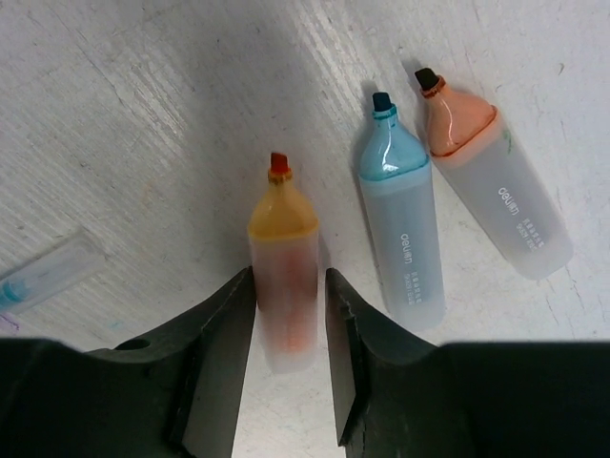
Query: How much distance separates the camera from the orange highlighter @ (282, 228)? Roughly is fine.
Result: 12 cm or so.
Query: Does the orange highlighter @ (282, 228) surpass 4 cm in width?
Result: No
